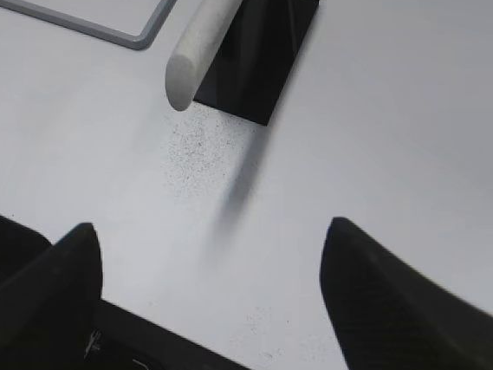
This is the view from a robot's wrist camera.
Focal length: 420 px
the move, not forward, that aims the claw at the speckled off-white handle? Write numbers in words. seven millimetres to the left, thirty-six millimetres up
tcp to the speckled off-white handle along the approach axis, how far
Write numbers in words. one hundred twenty-six millimetres
